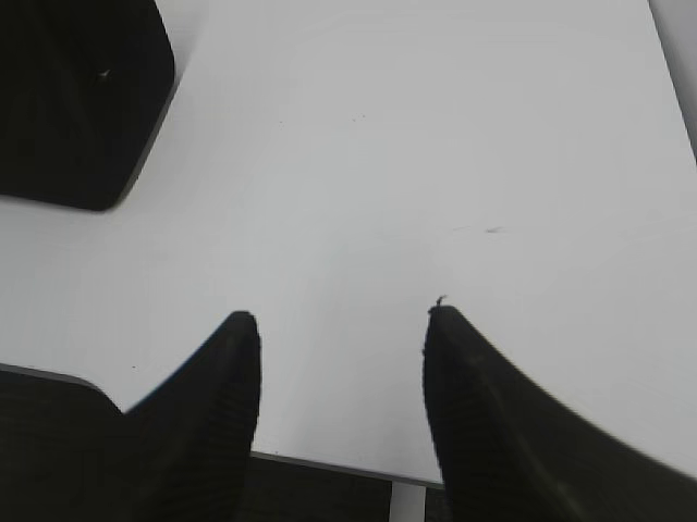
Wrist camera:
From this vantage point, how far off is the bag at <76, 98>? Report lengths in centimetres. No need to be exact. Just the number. 31
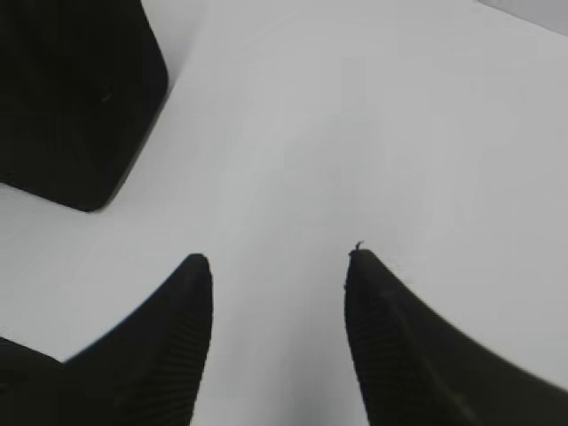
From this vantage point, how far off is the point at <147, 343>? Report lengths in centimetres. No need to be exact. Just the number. 8
